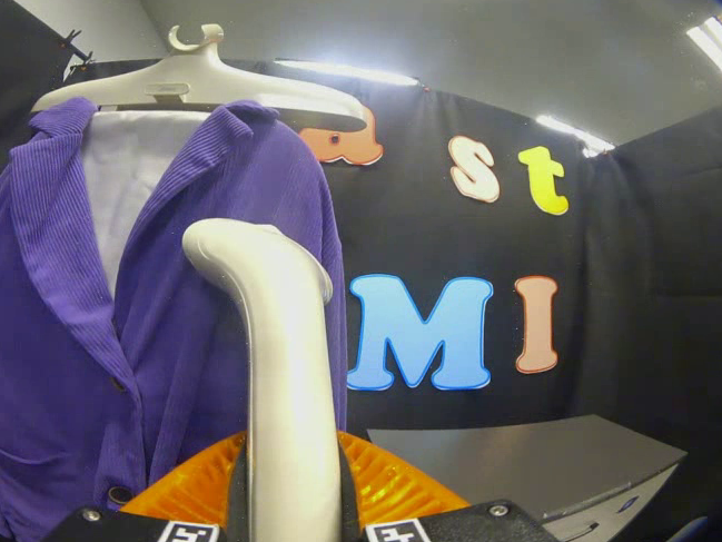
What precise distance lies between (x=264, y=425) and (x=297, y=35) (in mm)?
3218

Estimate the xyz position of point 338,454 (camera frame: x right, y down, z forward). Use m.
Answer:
(-0.005, 0.070, 0.108)

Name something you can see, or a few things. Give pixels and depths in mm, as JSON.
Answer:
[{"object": "white shirt", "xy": [130, 173], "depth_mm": 260}]

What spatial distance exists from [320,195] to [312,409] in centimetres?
22.5

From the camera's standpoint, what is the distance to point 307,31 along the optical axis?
230.6 centimetres

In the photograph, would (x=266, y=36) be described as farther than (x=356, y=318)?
Yes

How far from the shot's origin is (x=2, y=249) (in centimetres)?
19.5

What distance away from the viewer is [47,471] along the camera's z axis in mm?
176

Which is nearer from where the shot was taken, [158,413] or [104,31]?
[158,413]

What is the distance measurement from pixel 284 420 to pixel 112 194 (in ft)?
0.892

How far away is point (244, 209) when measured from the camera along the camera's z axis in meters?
0.260

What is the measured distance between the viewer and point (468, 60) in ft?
8.047

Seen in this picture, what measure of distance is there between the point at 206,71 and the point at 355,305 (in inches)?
24.37

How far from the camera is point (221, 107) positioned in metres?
0.263

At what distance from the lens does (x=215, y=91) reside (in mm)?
298

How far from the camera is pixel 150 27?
1964 mm

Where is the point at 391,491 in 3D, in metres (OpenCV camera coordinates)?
(0.013, 0.075, 0.091)

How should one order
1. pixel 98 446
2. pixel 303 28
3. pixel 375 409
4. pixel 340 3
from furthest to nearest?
pixel 303 28 > pixel 340 3 > pixel 375 409 > pixel 98 446
